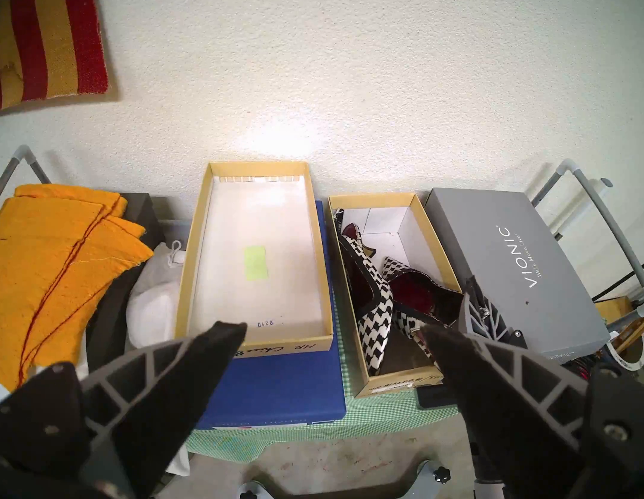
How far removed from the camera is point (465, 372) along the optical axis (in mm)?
83

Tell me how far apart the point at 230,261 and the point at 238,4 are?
28.9 centimetres

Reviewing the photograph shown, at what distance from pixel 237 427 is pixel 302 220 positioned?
260mm

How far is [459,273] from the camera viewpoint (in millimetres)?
374

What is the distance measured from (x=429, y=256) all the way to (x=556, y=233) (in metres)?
0.43

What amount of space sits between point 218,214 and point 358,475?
1.11 metres

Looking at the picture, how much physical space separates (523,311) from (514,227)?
0.15m

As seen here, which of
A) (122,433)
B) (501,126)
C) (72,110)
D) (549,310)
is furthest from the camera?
(501,126)

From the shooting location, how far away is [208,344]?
0.291ft

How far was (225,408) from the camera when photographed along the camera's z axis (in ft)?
0.85

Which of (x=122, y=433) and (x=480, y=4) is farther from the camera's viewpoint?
(x=480, y=4)

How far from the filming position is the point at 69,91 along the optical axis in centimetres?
30.0

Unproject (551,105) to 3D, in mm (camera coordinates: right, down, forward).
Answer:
(351, -222, 380)

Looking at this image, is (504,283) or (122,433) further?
(504,283)

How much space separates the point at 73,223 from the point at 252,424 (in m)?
0.30

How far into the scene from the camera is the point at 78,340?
0.812 feet

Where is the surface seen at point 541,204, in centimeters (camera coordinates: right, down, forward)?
(47.3, -9.9, 56.8)

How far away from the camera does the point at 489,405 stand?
7.2cm

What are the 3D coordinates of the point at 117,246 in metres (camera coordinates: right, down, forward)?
(-0.241, -0.004, 0.327)

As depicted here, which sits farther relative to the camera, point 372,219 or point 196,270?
point 372,219

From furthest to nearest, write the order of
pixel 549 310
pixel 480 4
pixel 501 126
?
pixel 501 126 → pixel 549 310 → pixel 480 4

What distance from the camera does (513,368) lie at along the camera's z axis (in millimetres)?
71

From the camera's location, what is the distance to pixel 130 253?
0.33m
